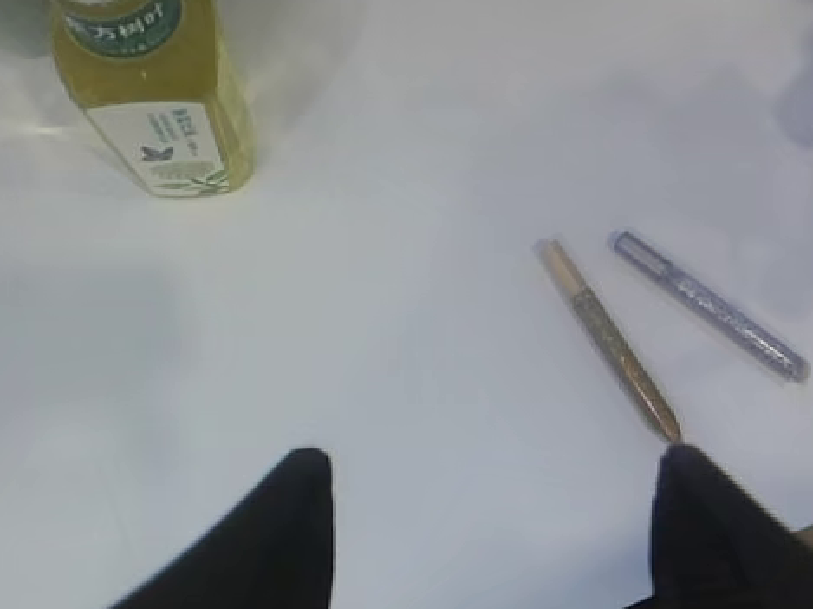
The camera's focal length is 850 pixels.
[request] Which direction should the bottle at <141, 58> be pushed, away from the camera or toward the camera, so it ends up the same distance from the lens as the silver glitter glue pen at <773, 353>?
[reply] away from the camera
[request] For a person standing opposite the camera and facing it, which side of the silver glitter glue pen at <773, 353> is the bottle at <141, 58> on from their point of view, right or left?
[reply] right
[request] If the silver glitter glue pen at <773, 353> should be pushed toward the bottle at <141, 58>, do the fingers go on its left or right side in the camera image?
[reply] right
